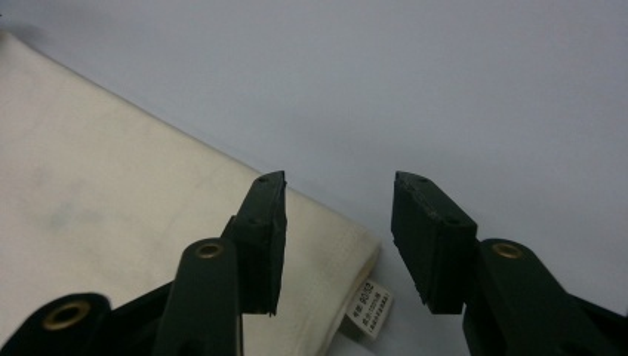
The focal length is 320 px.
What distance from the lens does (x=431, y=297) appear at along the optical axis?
75 millimetres

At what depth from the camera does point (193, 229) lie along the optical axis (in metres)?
0.141

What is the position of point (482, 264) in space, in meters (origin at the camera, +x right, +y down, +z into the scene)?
(0.035, 0.018, 0.067)

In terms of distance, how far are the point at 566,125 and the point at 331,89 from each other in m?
0.109

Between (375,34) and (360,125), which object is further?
(375,34)

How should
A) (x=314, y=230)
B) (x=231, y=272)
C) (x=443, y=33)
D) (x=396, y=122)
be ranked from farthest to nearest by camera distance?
(x=443, y=33), (x=396, y=122), (x=314, y=230), (x=231, y=272)

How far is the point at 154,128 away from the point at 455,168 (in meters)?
0.150

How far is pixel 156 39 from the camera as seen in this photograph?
19.9cm

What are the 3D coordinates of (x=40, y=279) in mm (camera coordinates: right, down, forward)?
(-119, 44, 140)

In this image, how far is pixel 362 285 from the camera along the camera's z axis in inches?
4.77

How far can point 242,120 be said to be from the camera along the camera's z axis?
16.4 cm

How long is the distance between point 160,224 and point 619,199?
191 millimetres

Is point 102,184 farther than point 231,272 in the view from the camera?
Yes

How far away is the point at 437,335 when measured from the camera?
4.48 inches

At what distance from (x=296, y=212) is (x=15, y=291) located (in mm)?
127

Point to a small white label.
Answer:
(368, 307)

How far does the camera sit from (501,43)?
0.167 m

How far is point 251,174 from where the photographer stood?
14.8cm
